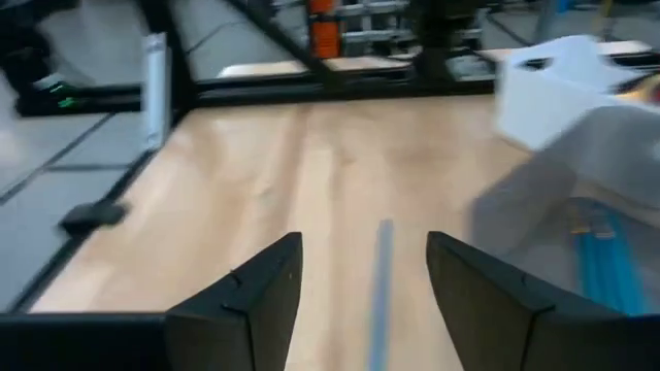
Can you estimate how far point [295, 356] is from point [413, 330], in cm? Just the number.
7.6
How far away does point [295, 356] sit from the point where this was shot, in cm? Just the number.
20.5
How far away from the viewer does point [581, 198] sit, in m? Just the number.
0.287
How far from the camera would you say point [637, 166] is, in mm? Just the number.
257
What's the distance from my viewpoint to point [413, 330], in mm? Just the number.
212
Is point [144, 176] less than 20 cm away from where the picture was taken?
No.
